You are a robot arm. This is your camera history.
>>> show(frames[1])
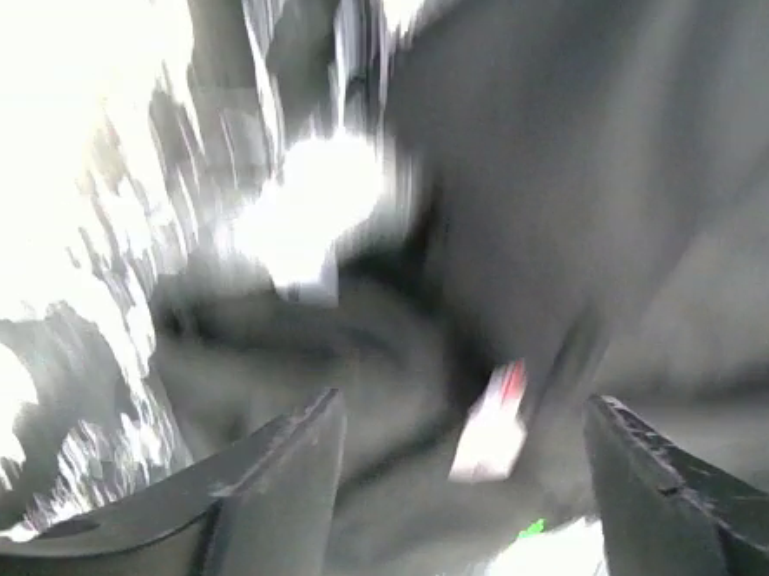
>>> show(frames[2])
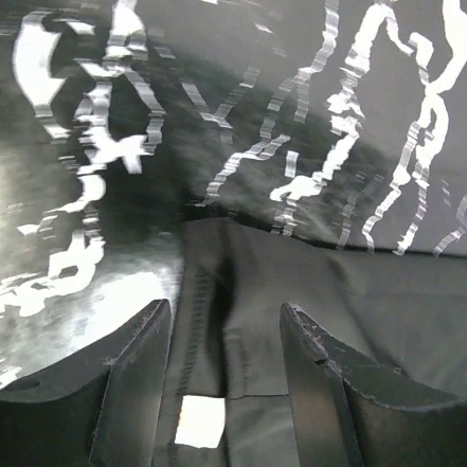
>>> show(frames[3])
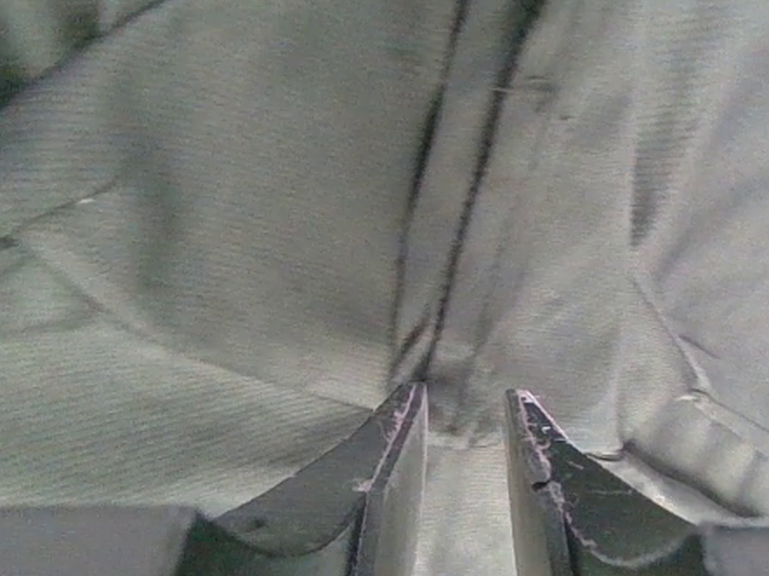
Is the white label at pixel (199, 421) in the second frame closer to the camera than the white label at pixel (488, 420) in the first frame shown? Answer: yes
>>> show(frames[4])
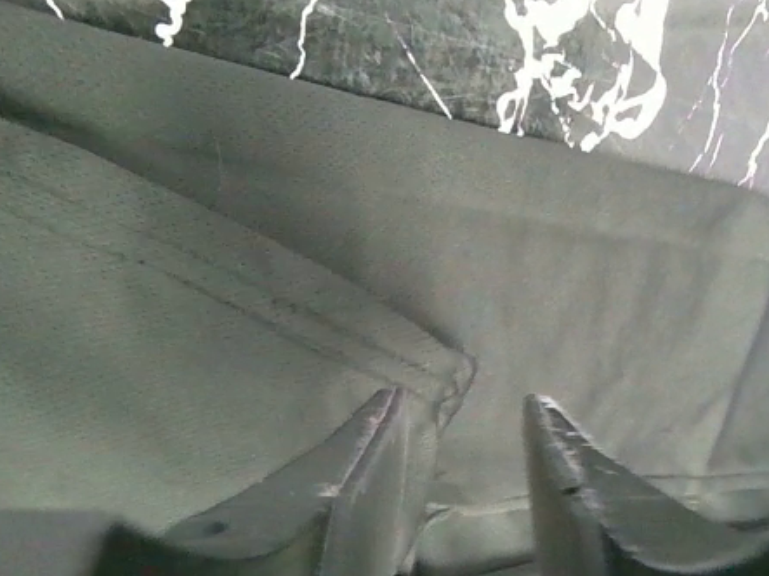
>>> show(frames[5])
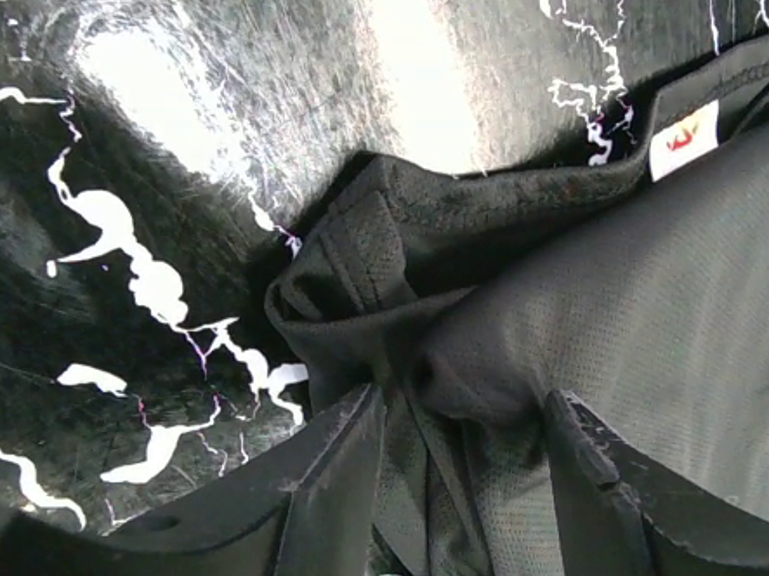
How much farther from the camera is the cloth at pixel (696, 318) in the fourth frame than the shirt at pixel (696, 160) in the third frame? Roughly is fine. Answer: 69 millimeters
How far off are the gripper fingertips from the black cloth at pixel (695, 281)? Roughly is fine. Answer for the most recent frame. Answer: 82 millimeters
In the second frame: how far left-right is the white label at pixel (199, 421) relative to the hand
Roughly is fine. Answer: left: 14 millimeters
